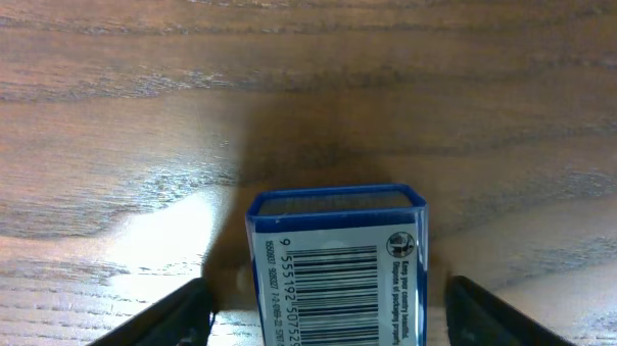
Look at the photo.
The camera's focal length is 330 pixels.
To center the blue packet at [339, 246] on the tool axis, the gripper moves 0.1 inches to the right and 1.2 inches up.
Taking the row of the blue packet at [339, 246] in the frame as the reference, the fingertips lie below it.
